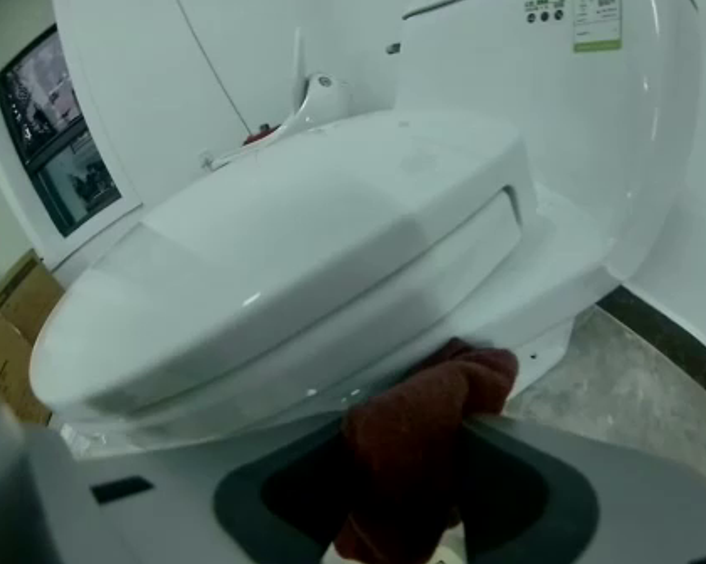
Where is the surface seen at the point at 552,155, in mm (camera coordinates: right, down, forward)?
(177, -120, 173)

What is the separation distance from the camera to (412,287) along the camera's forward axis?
0.10 metres

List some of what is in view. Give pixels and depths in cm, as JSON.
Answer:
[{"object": "dark red cloth", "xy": [429, 403], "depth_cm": 8.1}]

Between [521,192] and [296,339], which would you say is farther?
[521,192]

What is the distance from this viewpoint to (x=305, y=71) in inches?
32.33

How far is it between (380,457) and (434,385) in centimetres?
3.3

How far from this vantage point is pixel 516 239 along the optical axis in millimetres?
138

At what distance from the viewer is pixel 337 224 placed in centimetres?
9.9

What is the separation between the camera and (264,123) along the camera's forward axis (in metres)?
1.47

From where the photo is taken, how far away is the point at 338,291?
0.09m

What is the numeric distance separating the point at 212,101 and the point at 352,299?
74.18 inches

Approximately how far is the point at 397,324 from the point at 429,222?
0.04 m

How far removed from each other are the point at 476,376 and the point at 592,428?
0.49 metres

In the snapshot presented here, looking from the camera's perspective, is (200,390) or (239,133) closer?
(200,390)

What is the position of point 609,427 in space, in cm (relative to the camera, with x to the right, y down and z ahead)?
(46.2, 27.9, 28.0)

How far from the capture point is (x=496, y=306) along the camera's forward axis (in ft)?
0.40

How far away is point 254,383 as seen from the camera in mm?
93

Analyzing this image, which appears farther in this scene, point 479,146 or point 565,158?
point 565,158
